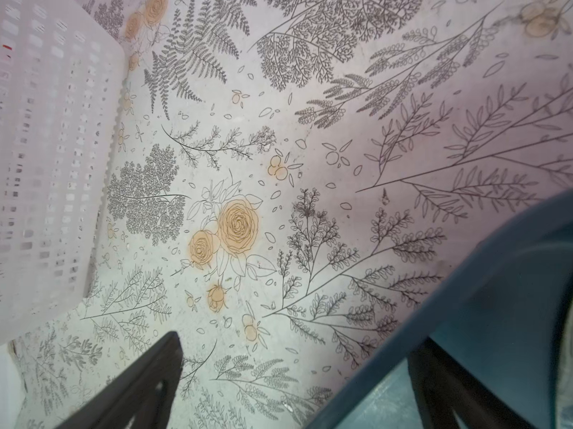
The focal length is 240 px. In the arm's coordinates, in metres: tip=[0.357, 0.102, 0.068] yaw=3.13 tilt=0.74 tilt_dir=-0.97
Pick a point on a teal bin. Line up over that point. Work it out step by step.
Teal bin: pixel (492, 315)
Where the gripper would land: (335, 310)
Error right in the picture: about 0.074 m
Error up in the picture: about 0.007 m (as if seen from straight overhead; perspective puts the point's pixel below the landing spot)
Picture right, in the arm's axes = (cos(yaw), sin(yaw)) = (cos(3.13), sin(3.13)) = (-1.000, 0.012)
Picture up, in the arm's axes = (-sin(yaw), cos(yaw)) = (-0.012, -1.000)
Move = error right * picture right + error up * picture up = 0.074 * (-1.000, 0.012) + 0.007 * (-0.012, -1.000) = (-0.074, -0.006) m
New position = tip + move = (0.357, 0.102) + (-0.074, -0.006) = (0.283, 0.096) m
Distance to move = sqrt((-0.074)^2 + (-0.006)^2) = 0.074 m
Lined up before moving (within 0.02 m)? 0.074 >= 0.02, so no
